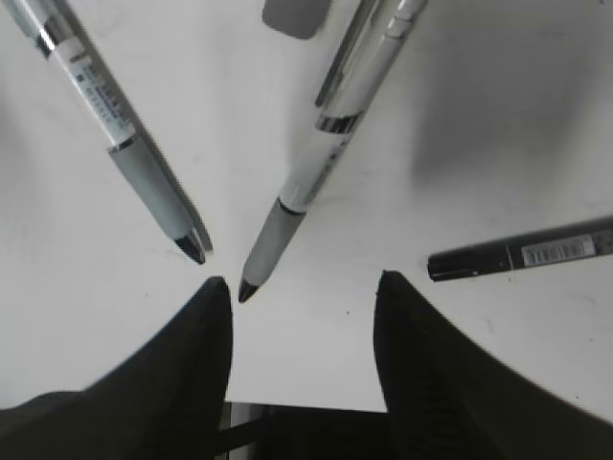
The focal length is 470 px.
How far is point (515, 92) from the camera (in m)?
0.133
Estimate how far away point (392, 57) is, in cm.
12.8
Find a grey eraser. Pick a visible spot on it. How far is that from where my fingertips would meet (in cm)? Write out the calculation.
Where the fingertips would meet: pixel (304, 311), depth ≈ 12.1 cm
Grey eraser: pixel (295, 14), depth ≈ 12.0 cm
Forward = object depth - fingertip depth = 12.0 - 12.1 = -0.1 cm
Right of the fingertips ≈ -0.2 cm
Down from the fingertips ≈ -7.6 cm
Distance = √(forward² + right² + down²) = √((-0.1)² + (-0.2)² + (-7.6)²) = 7.6 cm
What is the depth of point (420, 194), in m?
0.155
